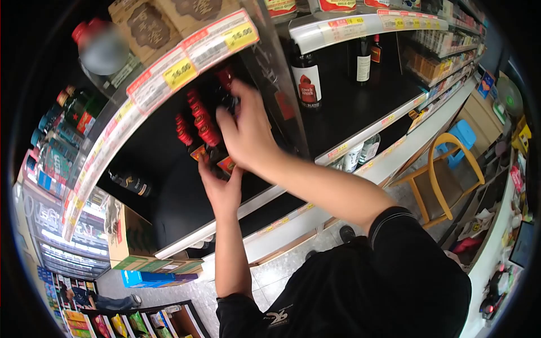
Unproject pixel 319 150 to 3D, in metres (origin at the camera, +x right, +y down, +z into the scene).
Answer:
(0.151, -0.094, 0.597)

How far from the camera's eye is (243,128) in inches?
9.26

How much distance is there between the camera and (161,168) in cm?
52.4

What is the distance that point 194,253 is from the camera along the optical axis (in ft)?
3.06

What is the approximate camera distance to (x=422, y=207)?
0.89 metres

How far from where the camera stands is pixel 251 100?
24.2 centimetres

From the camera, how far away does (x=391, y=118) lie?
1.352 ft

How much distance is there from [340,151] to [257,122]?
0.27 m

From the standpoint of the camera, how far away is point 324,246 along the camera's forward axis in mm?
1359

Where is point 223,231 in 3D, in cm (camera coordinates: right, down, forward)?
(-11.3, 11.6, 34.3)

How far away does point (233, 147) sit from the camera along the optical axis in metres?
0.24

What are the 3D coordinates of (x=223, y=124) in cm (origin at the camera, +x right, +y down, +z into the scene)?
(-7.9, -7.8, 24.0)

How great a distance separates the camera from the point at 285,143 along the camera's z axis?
489 millimetres
